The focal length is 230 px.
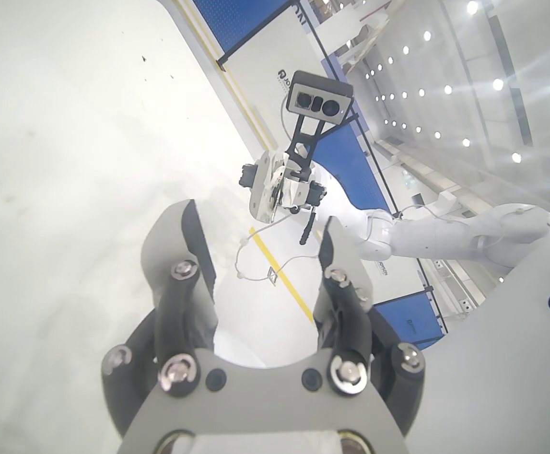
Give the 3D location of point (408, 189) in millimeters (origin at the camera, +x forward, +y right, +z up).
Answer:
(6599, 3839, 1089)

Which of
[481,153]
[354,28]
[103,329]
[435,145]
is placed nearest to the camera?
[103,329]

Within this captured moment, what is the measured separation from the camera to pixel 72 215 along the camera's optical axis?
0.210 metres

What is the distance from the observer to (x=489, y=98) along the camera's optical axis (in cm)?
469.8

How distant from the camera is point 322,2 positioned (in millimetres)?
5676

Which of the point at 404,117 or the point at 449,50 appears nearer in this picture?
the point at 449,50

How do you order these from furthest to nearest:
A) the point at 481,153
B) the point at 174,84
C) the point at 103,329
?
1. the point at 481,153
2. the point at 174,84
3. the point at 103,329

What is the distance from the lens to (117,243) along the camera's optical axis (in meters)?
0.242

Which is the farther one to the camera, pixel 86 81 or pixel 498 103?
pixel 498 103

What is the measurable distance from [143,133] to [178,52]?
0.357 metres

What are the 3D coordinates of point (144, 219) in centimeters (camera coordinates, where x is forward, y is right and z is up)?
(28.3, -16.6, 1.0)

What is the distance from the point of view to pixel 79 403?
16.5 cm

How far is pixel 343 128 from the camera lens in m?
2.727

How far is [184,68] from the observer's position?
53.3cm

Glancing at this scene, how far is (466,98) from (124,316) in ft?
24.569

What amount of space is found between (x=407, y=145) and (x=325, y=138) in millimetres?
6449

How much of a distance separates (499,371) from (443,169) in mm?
8289

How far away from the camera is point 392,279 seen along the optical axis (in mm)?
3907

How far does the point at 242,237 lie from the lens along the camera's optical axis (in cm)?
49.6

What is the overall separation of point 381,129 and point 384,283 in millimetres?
6122

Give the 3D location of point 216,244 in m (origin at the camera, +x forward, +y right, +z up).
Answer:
(0.401, -0.103, -0.031)

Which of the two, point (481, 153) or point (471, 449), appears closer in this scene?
point (471, 449)

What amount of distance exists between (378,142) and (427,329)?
6123mm
